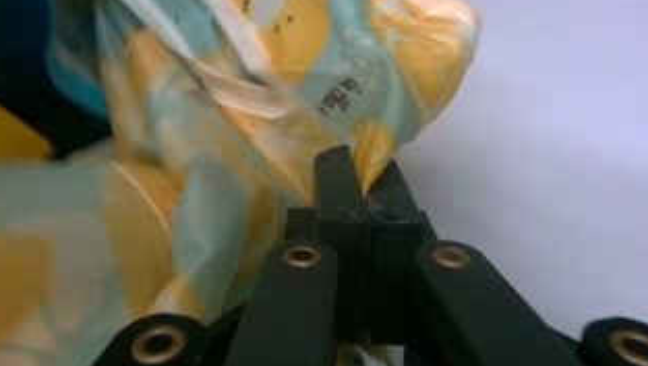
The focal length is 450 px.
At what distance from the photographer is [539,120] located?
0.133 meters

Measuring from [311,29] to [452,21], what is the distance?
0.040 metres

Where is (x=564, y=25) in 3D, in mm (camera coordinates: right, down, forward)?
(79, -52, 146)

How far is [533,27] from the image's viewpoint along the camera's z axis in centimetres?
14.7

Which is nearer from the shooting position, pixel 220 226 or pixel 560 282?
pixel 220 226

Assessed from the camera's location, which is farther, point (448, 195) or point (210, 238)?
point (448, 195)

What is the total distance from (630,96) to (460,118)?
0.049 meters

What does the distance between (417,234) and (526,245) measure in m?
0.058

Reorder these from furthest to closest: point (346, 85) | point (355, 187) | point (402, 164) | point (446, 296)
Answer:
point (402, 164), point (346, 85), point (355, 187), point (446, 296)

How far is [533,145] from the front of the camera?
0.130 metres

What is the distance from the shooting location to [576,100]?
0.134 m

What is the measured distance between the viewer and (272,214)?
0.333 feet

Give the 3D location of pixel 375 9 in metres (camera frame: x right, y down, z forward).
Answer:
(0.013, -0.044, 0.113)

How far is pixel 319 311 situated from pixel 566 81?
118mm

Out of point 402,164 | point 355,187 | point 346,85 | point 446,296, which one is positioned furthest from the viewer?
point 402,164

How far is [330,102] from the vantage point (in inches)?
4.32

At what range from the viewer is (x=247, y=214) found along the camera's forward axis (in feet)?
0.320

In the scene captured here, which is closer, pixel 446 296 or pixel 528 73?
pixel 446 296

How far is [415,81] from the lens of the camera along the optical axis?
0.317ft

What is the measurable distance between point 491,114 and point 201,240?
0.093 m

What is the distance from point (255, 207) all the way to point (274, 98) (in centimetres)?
3.5

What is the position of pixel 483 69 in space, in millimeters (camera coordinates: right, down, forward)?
(51, -36, 143)

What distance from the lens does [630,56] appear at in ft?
0.452
